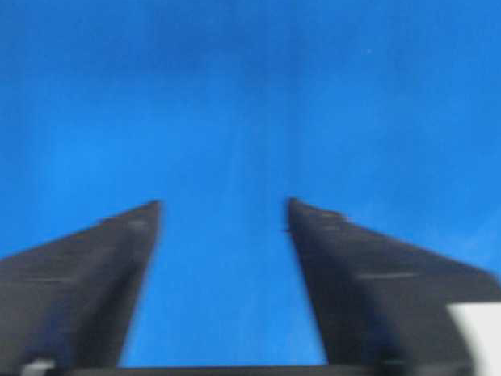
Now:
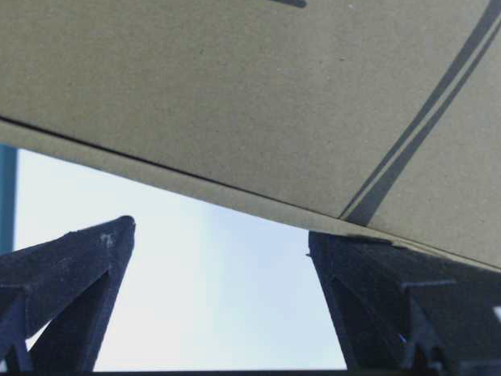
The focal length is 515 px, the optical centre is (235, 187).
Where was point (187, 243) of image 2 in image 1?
out of view
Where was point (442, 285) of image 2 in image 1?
on the gripper
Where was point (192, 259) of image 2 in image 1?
out of view
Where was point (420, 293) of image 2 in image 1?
on the gripper
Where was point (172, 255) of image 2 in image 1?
out of view
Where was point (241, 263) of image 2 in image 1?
out of view
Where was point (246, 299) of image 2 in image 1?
out of view
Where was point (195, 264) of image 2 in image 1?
out of view
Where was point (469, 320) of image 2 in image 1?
on the gripper
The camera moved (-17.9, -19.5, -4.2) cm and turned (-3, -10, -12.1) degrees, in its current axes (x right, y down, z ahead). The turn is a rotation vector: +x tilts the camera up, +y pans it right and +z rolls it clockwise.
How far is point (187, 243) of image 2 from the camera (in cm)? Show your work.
Match in image 1: out of view, so can't triangulate
Estimated depth ≈ 32.4 cm
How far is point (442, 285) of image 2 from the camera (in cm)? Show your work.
Match in image 1: it moves with the camera, so can't triangulate
Estimated depth ≈ 8.9 cm
